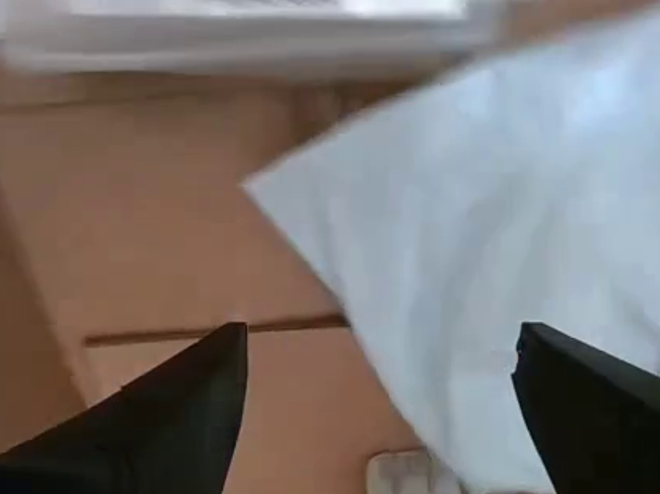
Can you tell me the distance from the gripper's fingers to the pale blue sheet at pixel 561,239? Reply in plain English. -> Distance from the claw tips to the pale blue sheet at pixel 561,239 is estimated at 9.0 cm.
